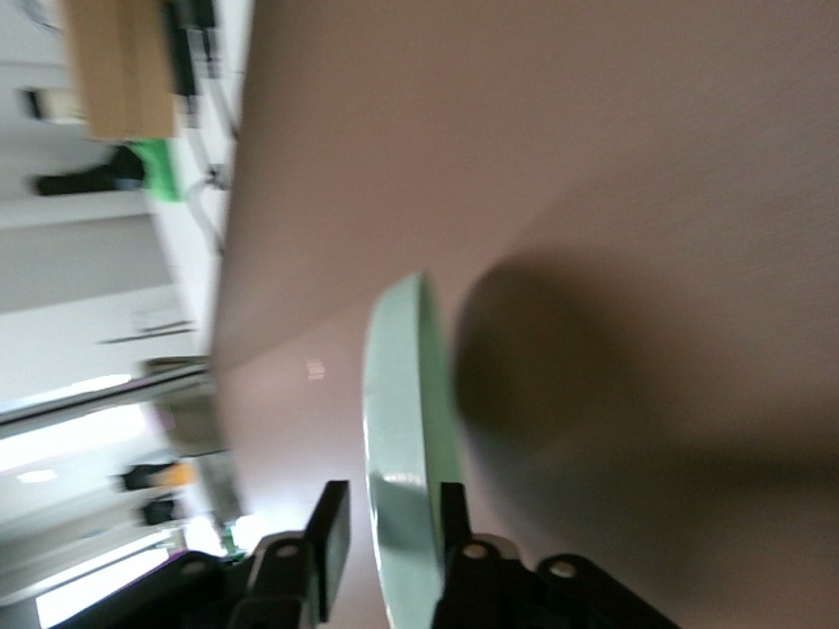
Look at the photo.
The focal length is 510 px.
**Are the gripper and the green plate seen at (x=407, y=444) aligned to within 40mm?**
Yes

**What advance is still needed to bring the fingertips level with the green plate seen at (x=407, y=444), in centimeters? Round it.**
1

